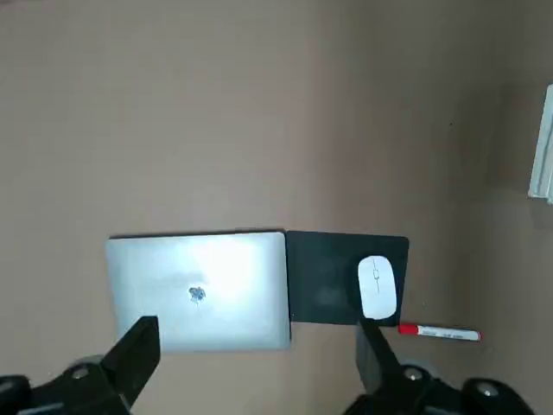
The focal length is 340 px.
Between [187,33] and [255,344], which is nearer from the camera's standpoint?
[187,33]

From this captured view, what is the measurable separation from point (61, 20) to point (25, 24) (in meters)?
0.057

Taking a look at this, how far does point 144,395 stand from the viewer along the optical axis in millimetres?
621

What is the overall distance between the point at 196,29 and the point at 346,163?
31.1 cm

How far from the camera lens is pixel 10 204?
0.563 metres

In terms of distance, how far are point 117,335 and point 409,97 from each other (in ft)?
2.102

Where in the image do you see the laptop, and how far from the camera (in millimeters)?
(200, 291), 571 millimeters

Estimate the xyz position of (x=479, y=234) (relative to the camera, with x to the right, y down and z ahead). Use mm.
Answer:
(335, 37, 553)

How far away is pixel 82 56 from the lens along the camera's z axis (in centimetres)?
51.9

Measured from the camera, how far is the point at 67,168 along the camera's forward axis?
1.805 feet

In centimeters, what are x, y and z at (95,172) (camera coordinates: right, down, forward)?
(-30.1, -6.6, 55.0)

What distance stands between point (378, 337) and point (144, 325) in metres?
0.088

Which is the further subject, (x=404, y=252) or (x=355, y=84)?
(x=404, y=252)

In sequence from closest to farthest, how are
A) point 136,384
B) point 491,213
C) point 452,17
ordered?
point 136,384
point 452,17
point 491,213

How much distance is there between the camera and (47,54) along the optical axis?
52.0cm

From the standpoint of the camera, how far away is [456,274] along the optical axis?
0.565 metres

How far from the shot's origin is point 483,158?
0.532m

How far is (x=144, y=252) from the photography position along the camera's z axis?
1.844 ft
